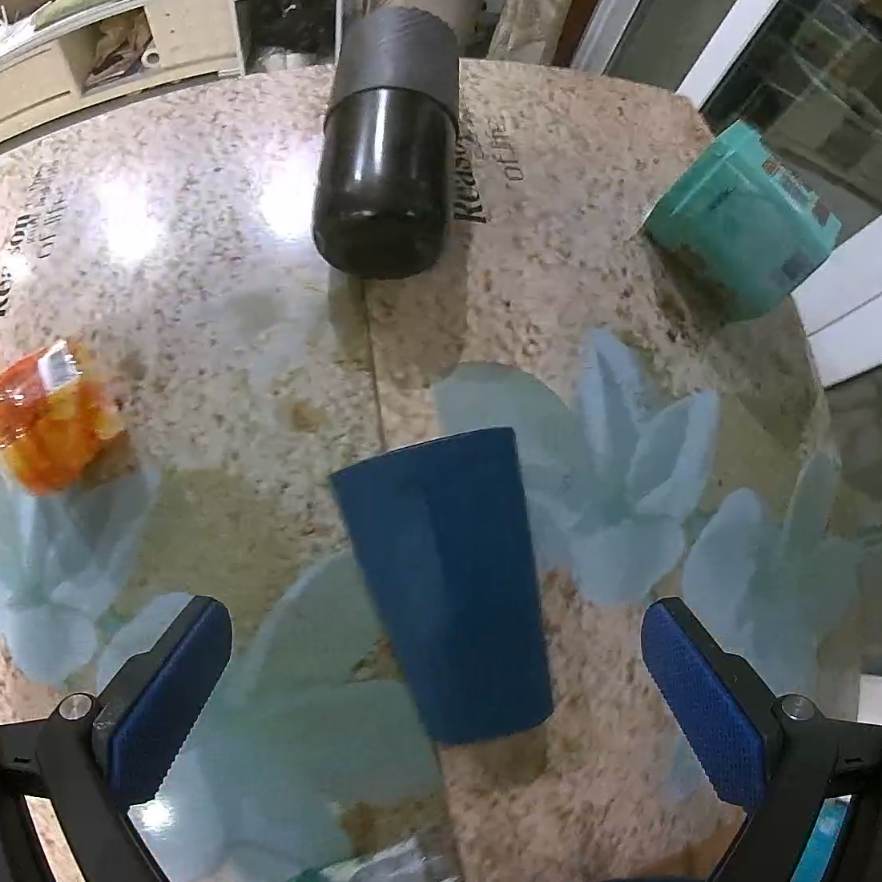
Operator: Measured side to side, is the dark blue plastic cup larger than 30 millimetres?
Robot: yes
Operator: Ranking the teal tin and the orange packet by distance from the camera, which comes out farther?
Robot: the teal tin
Operator: Please give distance of the table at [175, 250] from the orange packet at [50, 422].
Robot: 132 millimetres
Operator: What distance is the black cylinder from the camera at?
Robot: 193 millimetres
